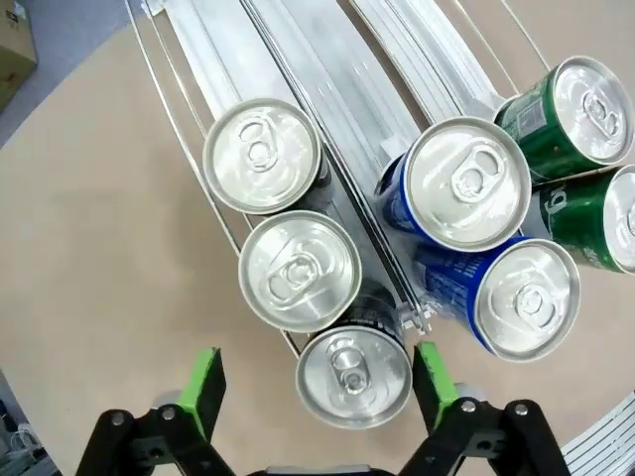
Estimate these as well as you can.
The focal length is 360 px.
**How far away from the viewer does the spot at 243,443 sit? In cm, please. Answer in a sentence.**
From where the picture was taken, the spot at 243,443 is about 28.9 cm away.

**checking depth order, the spot at 510,190 or the spot at 93,330 nearer the camera? Answer in a sentence.**
Of the spot at 510,190 and the spot at 93,330, nearest the camera position is the spot at 510,190.

**Can you tell how far the spot at 343,127 is from the camera? In cm, please. Answer in a sentence.**
In camera coordinates, the spot at 343,127 has a depth of 26.2 cm.

**At what distance from the camera does the spot at 233,24 appear? In cm, please. Answer in a sentence.**
From where the picture was taken, the spot at 233,24 is about 26.4 cm away.

**How much is the distance from the spot at 144,161 to the spot at 510,190? In cm, please. Answer in a sentence.**
Measured point to point, the spot at 144,161 and the spot at 510,190 are 28.2 cm apart.

**Quick one: depth of the spot at 472,259? In cm, please. Answer in a sentence.**
The range from the camera to the spot at 472,259 is 14.1 cm.

**In this photo, does the spot at 144,161 lie less than 50 cm from the point the shot was taken from?**
Yes

**Kindly provide the distance between the spot at 343,127 and the spot at 93,330. In cm, please. Answer in a sentence.**
The distance of the spot at 343,127 from the spot at 93,330 is about 30.1 cm.

